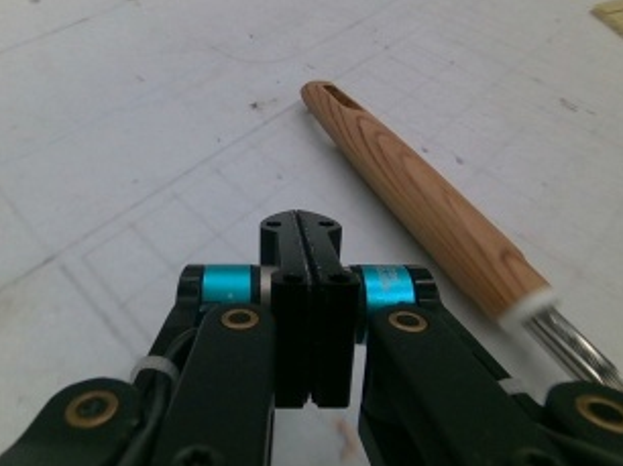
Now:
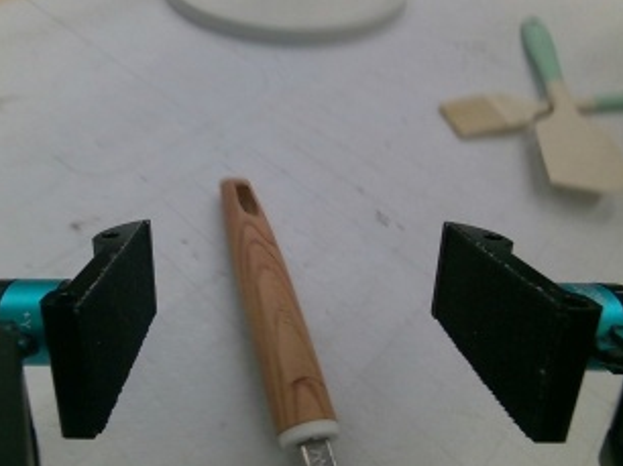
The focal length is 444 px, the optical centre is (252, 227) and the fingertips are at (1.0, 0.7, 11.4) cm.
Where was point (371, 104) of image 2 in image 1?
[519, 7]
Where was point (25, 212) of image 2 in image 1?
[197, 93]
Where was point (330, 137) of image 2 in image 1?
[488, 34]
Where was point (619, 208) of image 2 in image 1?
out of view
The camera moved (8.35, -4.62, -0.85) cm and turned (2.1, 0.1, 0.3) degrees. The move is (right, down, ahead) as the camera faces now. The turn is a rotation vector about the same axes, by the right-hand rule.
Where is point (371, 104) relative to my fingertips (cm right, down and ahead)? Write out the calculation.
In image 1: (519, 7)
Lens distortion: small
Without the rotation = (519, 7) rotated by (-2.1, -0.1, -0.3) degrees = (512, 26)
Shift in x = 512 − 371 = 141 px
Pixels from centre = 512 − 252 = 260 px
Depth = (focal length × move right − pixels from centre × move ahead) / shift = (444 × 8.35 − 260 × (-0.85)) / 141 = (3707.4 − (-221)) / 141 = 3928.4 / 141 = 27.9 cm
Right of the camera = (x − centre x) × depth / focal length = (371 − 252) × 27.9 / 444 = 7.5 cm
Down from the camera = (y − centre y) × depth / focal length = (104 − 227) × 27.9 / 444 = -7.7 cm
From the fingertips = (right, down, depth) − fingertips = (7.5, -7.7, 27.9) − (1.0, 0.7, 11.4) = (6.5, -8.4, 16.5) cm
Between the fingers? no
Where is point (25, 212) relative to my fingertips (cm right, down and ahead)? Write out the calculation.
In image 1: (197, 93)
Lens distortion: small
Without the rotation = (197, 93) rotated by (-2.1, -0.1, -0.3) degrees = (196, 111)
Shift in x = 196 − 25 = 171 px
Pixels from centre = 196 − 252 = -56 px
Depth = (focal length × move right − pixels from centre × move ahead) / shift = (444 × 8.35 − (-56) × (-0.85)) / 171 = (3707.4 − 47.6) / 171 = 3659.8 / 171 = 21.4 cm
Right of the camera ≈ -11.1 cm
Down from the camera ≈ -0.7 cm
From the fingertips = (right, down, depth) − fingertips = (-11.1, -0.7, 21.4) − (1.0, 0.7, 11.4) = (-12.1, -1.4, 10.0) cm
Between the fingers? no
